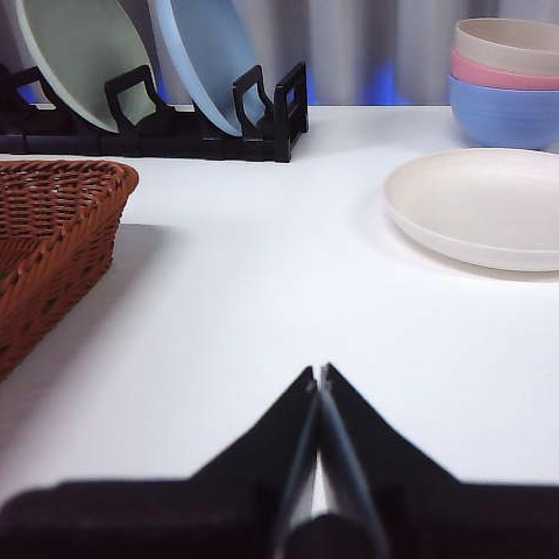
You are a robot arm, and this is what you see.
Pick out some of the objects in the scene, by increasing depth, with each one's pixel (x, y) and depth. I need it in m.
1. light blue plate: [207, 43]; 0.578 m
2. white plate: [77, 46]; 0.585 m

